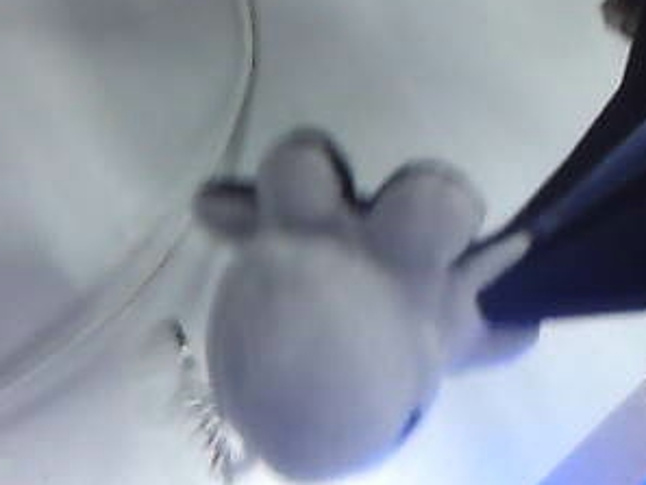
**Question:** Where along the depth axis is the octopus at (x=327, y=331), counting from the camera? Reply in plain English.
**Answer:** Looks like 0.198m.

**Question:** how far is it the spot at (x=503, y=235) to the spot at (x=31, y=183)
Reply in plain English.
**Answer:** About 0.157m, straight-line.

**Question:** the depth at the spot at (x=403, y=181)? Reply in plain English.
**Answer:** 0.201m or so.

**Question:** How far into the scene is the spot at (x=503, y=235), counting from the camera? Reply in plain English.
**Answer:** Looks like 0.211m.

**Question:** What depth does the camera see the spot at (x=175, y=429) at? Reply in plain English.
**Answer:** Depth: 0.312m.

